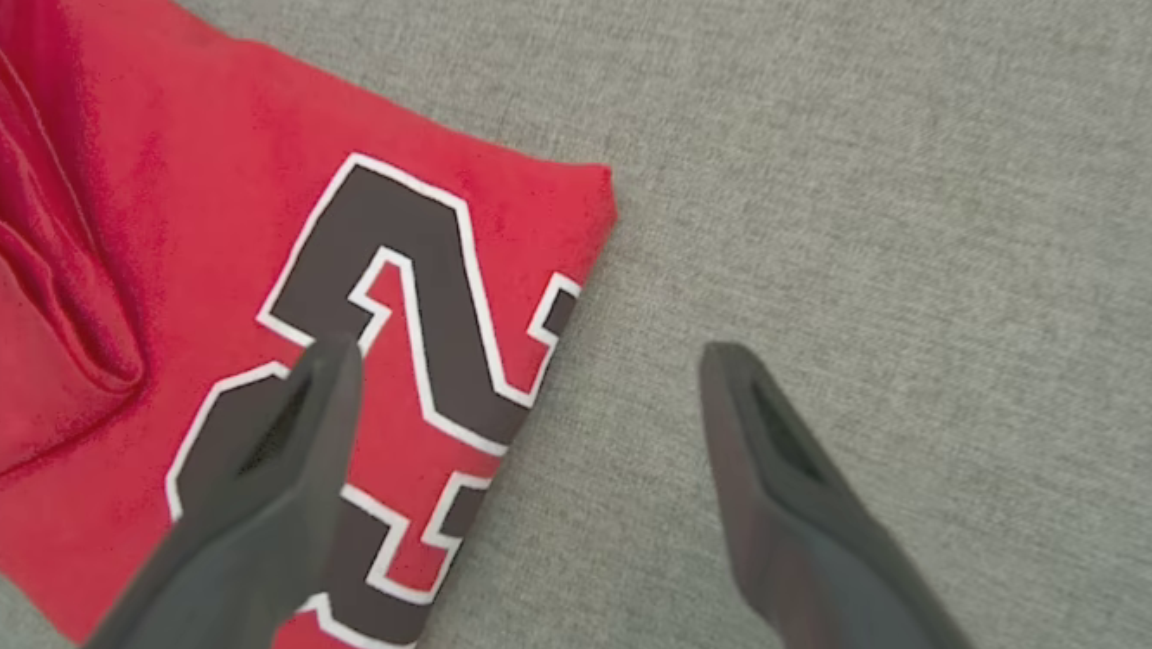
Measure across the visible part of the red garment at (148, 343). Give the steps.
Physical span ~ 15.1 cm
Endpoints: (30, 595), (284, 56)
Span in the image = sqrt((284 - 30)**2 + (595 - 56)**2) = 596 px
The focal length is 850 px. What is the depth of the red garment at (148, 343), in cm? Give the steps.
Depth = focal length * physical span / span in the image = 850 * 15.1 / 596 = 21.5 cm
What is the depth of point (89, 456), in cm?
21.0
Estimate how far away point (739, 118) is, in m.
0.195
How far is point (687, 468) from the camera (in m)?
0.185
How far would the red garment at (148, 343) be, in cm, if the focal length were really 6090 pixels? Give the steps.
Depth = focal length * physical span / span in the image = 6090 * 15.1 / 596 = 154.3 cm
